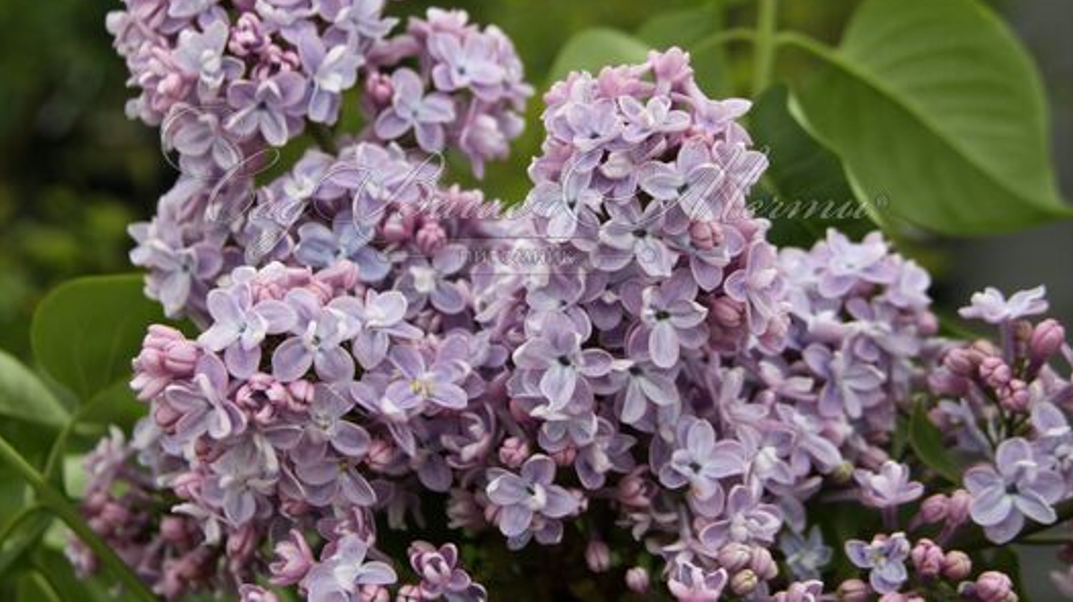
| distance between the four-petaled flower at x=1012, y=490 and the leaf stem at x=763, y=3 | 21.8 centimeters |
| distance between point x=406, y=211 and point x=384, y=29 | 4.5 centimeters |
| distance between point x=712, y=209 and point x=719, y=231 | 0.5 centimeters |
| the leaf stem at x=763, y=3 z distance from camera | 68.5 centimeters |
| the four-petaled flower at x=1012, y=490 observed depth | 49.6 centimeters |
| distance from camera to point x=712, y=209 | 46.6 centimeters |
